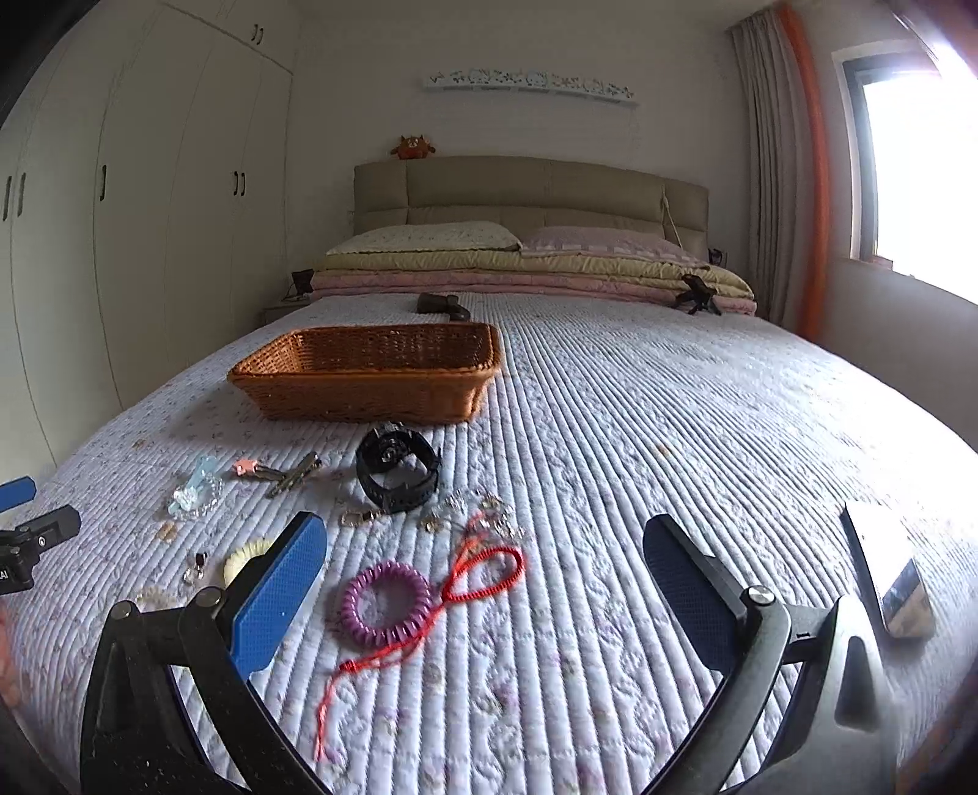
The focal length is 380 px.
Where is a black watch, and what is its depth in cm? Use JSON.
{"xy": [385, 445], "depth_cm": 27.8}
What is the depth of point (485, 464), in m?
0.308
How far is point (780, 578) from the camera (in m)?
0.175
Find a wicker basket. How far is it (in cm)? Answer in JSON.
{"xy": [426, 373], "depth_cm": 31.5}
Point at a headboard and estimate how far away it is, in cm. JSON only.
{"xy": [524, 194], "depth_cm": 161.7}
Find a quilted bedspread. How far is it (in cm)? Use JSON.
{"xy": [619, 415], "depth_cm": 39.4}
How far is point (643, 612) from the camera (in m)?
0.172
